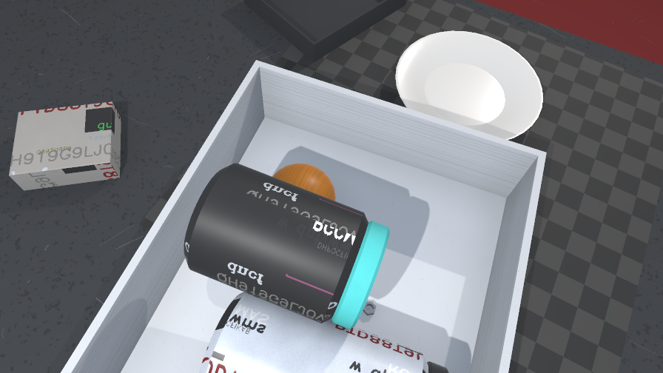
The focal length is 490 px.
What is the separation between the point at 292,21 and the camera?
0.56m

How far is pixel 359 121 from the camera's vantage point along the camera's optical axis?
44.5cm

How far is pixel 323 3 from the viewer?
0.58 meters

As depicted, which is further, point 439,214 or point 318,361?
point 439,214

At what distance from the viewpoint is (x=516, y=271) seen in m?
0.35

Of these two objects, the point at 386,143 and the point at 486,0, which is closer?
the point at 386,143

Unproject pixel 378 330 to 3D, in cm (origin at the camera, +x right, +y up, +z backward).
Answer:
(3.8, -11.6, -39.2)

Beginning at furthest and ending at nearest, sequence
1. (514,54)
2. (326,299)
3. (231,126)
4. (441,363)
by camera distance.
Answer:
(514,54) > (231,126) > (441,363) > (326,299)

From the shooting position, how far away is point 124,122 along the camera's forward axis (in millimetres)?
486

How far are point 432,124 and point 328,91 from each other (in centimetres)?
9.4

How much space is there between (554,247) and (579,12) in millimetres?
1503

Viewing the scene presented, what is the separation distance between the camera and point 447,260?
426mm

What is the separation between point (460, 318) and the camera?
40.1 centimetres

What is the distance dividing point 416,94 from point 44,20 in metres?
0.42

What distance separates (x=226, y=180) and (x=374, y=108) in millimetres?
170

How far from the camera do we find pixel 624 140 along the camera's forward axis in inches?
19.96

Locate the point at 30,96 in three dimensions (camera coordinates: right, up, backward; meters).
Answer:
(-0.305, 0.091, -0.496)
